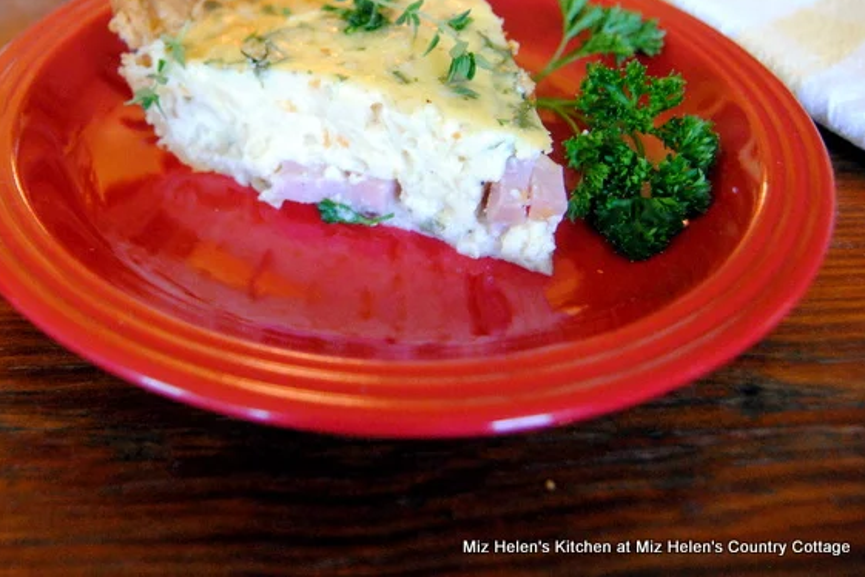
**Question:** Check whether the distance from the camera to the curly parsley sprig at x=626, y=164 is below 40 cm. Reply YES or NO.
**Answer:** YES

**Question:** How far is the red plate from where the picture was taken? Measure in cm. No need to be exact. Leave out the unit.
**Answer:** 31

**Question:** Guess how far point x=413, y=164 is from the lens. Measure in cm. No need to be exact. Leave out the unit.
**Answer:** 33

